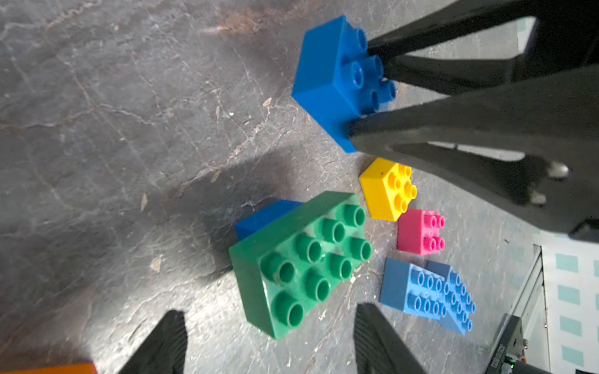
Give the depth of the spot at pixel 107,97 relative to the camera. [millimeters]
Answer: 103
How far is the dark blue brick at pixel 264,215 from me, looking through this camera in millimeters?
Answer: 149
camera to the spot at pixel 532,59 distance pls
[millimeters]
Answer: 119
